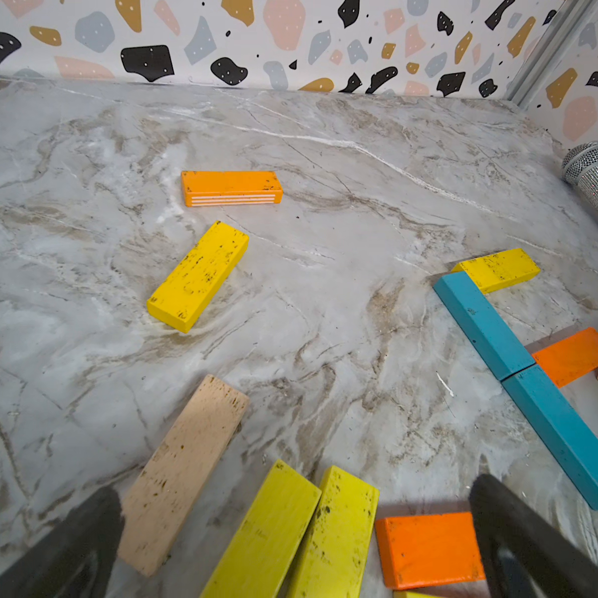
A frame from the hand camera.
| the beige block @ 182,467 forward separation from the fingertips along the approach axis | 5.6 centimeters |
| L/R of the beige block @ 182,467 w.r.t. gripper | left |
